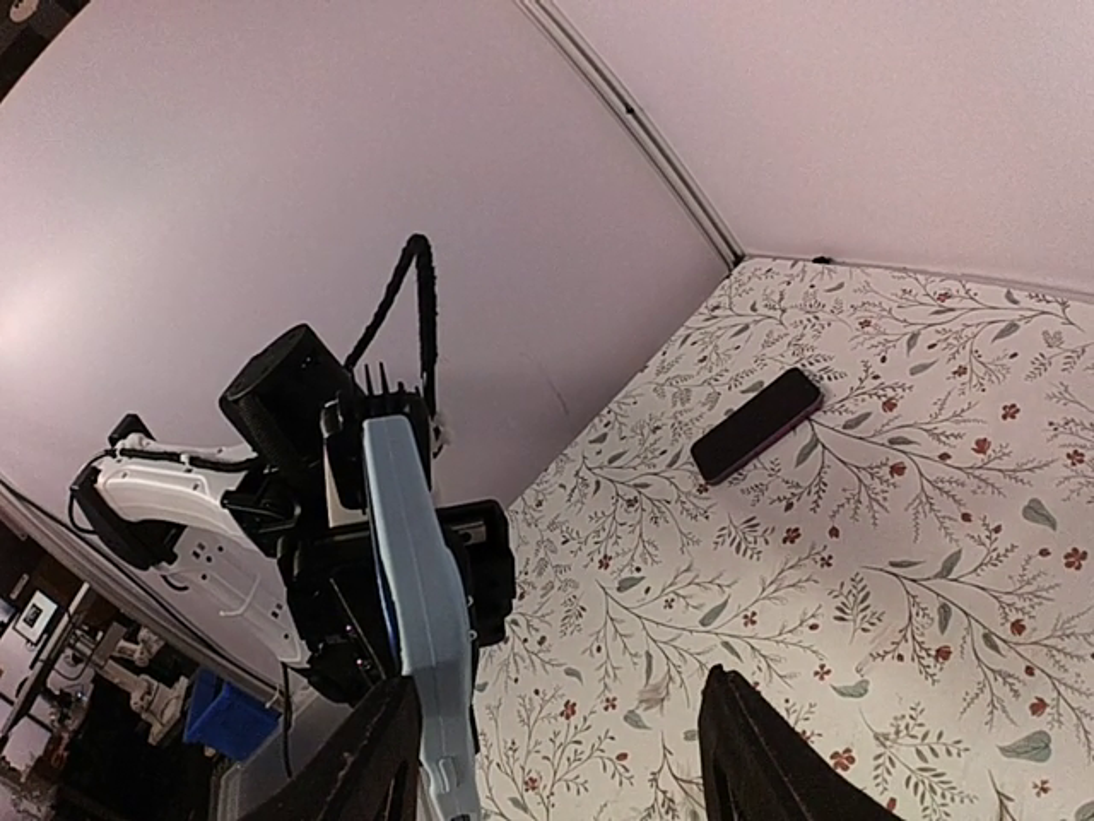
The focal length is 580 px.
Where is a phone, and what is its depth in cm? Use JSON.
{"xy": [792, 397], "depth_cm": 54.9}
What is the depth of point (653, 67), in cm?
65.1
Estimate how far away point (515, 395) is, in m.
0.82
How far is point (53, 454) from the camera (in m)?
0.60
